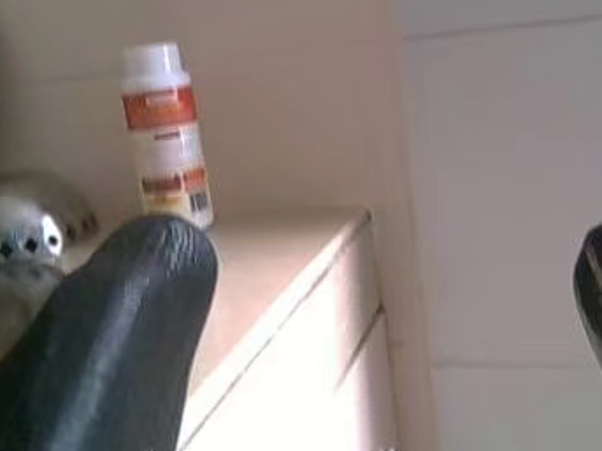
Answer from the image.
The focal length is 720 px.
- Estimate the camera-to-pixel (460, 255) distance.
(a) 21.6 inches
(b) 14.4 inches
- (a) 21.6 inches
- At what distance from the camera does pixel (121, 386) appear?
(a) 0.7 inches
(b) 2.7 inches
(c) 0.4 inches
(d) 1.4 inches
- (b) 2.7 inches
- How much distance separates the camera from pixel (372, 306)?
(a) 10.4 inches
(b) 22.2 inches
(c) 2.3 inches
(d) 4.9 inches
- (b) 22.2 inches
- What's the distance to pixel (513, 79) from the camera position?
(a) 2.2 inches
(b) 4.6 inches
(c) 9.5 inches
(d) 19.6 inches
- (d) 19.6 inches
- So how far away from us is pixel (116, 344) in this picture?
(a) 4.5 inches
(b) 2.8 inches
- (b) 2.8 inches
